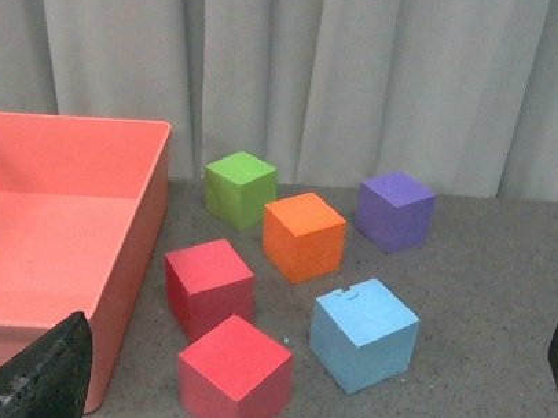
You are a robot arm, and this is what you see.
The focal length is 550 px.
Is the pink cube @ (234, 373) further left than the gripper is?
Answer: yes
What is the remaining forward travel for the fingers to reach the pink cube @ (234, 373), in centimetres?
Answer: The pink cube @ (234, 373) is 20.1 cm ahead.
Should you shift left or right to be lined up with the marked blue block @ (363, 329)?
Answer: My answer: right.
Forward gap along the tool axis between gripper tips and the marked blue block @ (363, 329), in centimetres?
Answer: 24.9 cm from the fingertips.
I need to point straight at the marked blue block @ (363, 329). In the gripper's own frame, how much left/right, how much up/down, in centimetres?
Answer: The gripper should go 6.6 cm to the right and 20.3 cm down.
